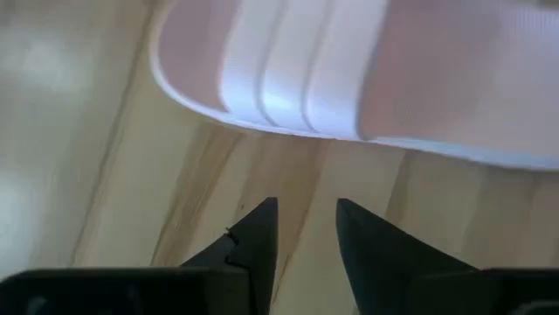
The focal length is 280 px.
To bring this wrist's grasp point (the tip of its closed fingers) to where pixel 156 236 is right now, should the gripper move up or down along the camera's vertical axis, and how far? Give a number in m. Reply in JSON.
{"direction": "down", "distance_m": 0.032}

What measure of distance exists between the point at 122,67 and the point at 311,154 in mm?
145

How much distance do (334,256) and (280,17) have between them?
14.2cm

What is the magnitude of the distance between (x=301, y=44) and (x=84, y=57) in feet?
0.555

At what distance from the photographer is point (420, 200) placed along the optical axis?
18.0 cm

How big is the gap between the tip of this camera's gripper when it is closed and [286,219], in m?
0.078

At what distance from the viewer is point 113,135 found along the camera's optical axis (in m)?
0.195

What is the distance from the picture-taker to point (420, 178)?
181mm

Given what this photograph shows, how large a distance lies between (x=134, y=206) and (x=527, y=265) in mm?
256

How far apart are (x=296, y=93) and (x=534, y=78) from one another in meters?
0.140

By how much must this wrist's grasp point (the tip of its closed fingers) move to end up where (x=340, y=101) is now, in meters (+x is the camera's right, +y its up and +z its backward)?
(0.014, 0.043, -0.009)

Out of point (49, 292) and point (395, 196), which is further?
point (395, 196)

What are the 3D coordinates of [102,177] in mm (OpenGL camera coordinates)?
(-124, -12, -194)

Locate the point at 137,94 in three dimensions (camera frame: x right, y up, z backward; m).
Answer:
(-0.100, 0.046, -0.195)

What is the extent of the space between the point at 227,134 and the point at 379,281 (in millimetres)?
143

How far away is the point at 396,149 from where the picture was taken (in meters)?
0.182

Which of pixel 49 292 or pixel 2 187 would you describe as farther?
pixel 2 187

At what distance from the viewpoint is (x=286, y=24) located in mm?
127

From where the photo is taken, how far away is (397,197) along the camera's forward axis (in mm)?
181

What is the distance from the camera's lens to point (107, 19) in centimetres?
20.0

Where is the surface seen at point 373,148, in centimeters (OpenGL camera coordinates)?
(5.9, 0.8, -18.3)

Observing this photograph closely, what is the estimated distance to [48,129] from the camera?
0.199m

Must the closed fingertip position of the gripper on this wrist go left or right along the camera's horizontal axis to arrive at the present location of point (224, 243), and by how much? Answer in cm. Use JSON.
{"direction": "left", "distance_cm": 2.4}

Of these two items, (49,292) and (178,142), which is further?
(178,142)

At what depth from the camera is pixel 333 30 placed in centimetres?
12.0
